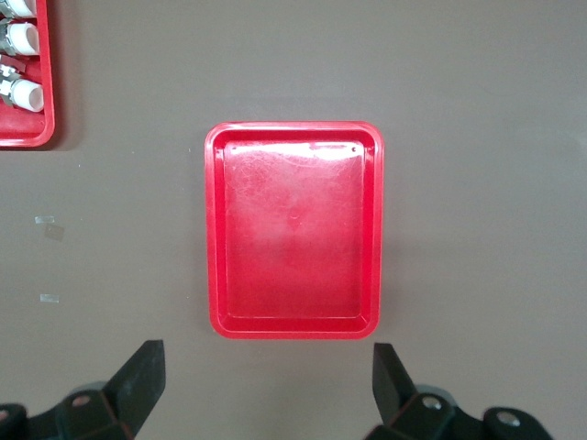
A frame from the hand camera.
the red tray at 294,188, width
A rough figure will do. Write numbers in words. two hundred sixty-two millimetres
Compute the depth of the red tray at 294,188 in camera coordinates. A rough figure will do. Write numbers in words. five hundred fifty-six millimetres
